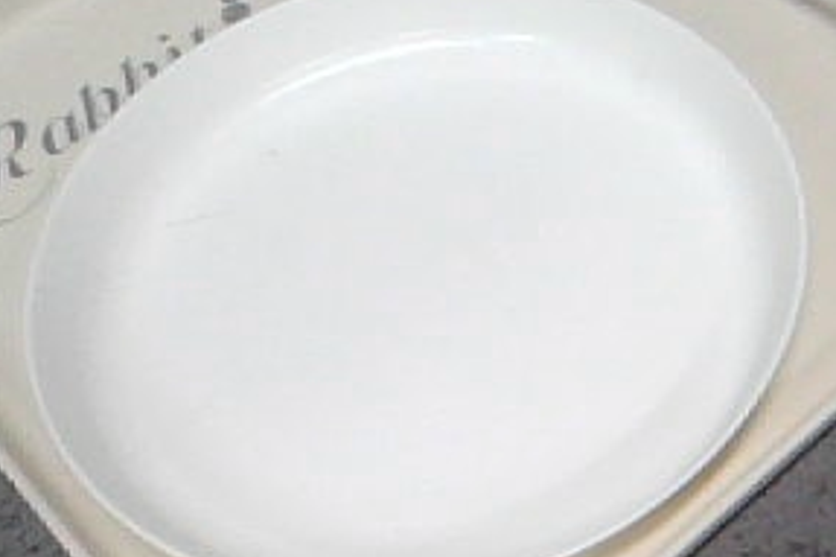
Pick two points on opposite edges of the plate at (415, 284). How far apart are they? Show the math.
Physical span ~ 18.3 cm
Edges: (30, 281), (802, 281)
Apparent span = 802 - 30 = 772 px
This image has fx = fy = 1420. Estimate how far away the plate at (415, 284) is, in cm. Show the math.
Distance = focal length * physical span / apparent span = 1420 * 18.3 / 772 = 33.7 cm
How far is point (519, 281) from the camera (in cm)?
35.2
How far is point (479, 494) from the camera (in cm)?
32.1
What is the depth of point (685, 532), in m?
0.309
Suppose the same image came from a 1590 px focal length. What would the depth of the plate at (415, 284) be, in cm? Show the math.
Distance = focal length * physical span / apparent span = 1590 * 18.3 / 772 = 37.7 cm
